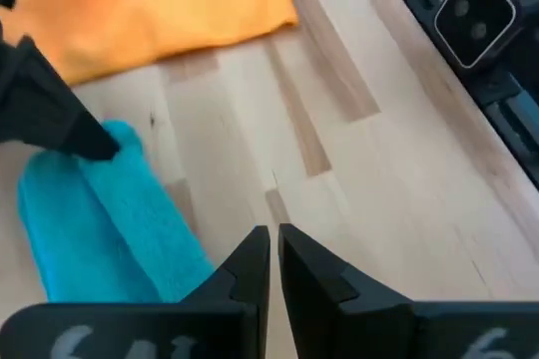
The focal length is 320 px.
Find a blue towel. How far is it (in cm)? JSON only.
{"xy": [117, 250], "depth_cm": 19.4}
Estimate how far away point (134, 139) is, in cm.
21.9
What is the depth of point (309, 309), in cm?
7.1
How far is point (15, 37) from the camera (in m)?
0.266
